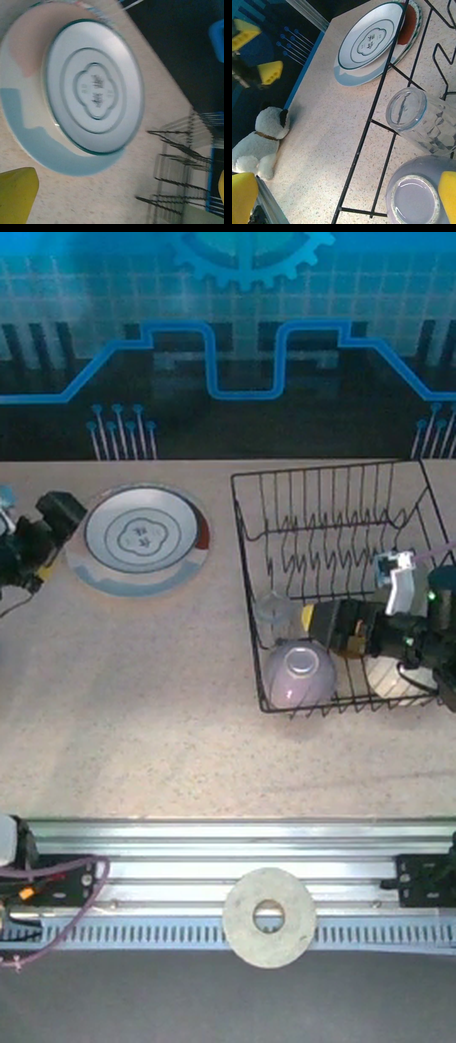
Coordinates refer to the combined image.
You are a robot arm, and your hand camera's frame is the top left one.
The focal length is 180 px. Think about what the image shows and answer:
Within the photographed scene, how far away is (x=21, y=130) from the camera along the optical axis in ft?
0.671

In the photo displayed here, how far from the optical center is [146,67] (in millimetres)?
438

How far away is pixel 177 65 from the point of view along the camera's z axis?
0.492 meters

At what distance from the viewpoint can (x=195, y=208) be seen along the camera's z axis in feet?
1.548

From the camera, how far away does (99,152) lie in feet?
0.841

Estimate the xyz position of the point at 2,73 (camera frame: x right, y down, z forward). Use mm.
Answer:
(-113, -40, 195)

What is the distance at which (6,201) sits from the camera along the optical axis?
0.075m

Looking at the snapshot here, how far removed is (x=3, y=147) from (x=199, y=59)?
453 millimetres

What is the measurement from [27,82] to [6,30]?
6.6cm

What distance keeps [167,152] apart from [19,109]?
40.5 centimetres

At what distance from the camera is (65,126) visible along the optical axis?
22.8 cm

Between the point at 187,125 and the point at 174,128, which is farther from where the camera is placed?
the point at 187,125

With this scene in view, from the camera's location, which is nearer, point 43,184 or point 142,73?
point 43,184

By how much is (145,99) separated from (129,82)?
10.1 cm

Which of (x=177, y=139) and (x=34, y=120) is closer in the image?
(x=34, y=120)

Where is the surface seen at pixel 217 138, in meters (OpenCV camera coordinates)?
(0.515, 0.131, 0.850)

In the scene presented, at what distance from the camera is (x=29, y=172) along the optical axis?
0.297ft
